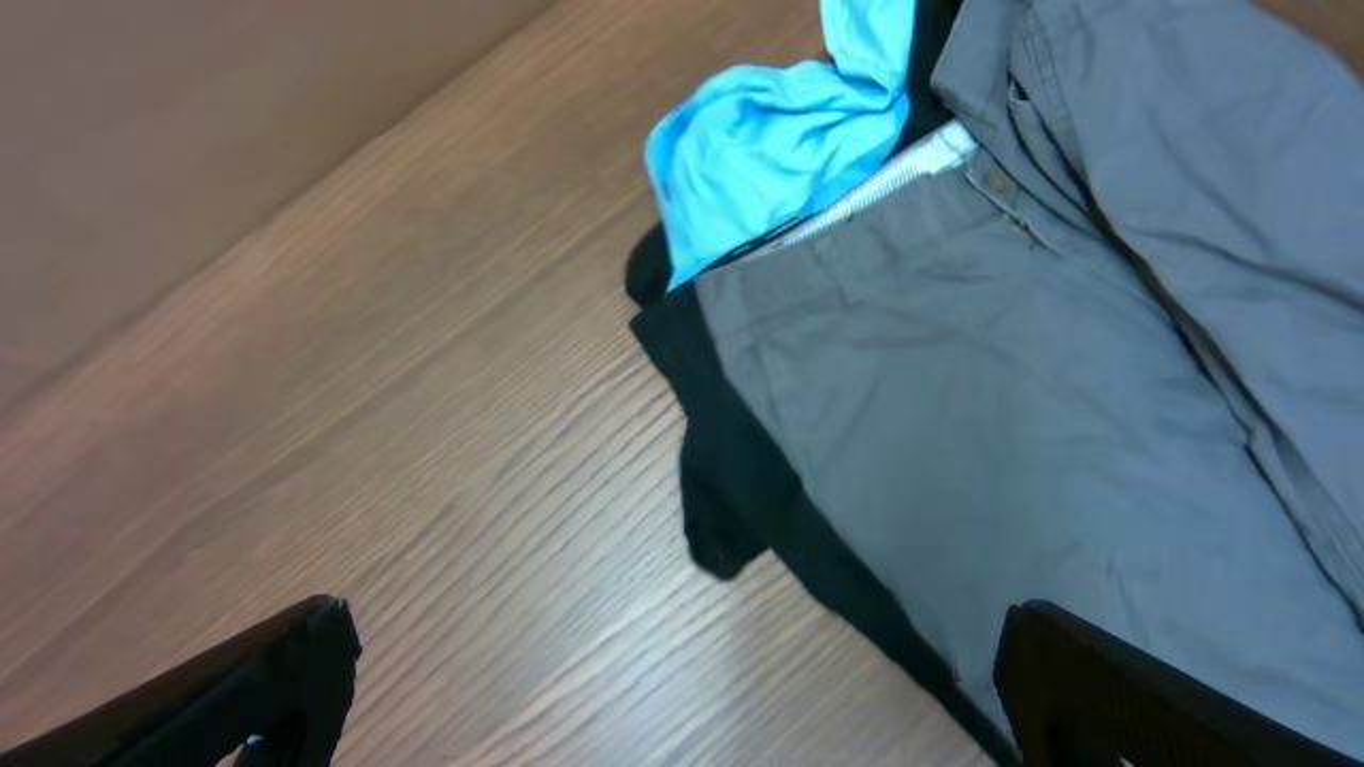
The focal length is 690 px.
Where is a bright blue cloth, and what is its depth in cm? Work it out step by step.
Position in the image: (768, 139)
Opposite edges: (661, 219), (913, 41)
Size in pixels = sqrt((913 - 661)^2 + (219 - 41)^2) = 309 px
Real size ≈ 19.9 cm
Depth = focal length * real size / size in pixels = 690 * 19.9 / 309 = 44.4 cm
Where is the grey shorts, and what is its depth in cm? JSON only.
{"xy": [1066, 363], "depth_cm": 36.2}
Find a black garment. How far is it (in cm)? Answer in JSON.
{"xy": [736, 469], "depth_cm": 38.1}
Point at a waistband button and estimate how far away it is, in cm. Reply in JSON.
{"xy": [998, 182], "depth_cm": 39.4}
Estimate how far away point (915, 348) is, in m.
0.37
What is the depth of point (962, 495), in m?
0.35
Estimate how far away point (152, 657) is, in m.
0.42
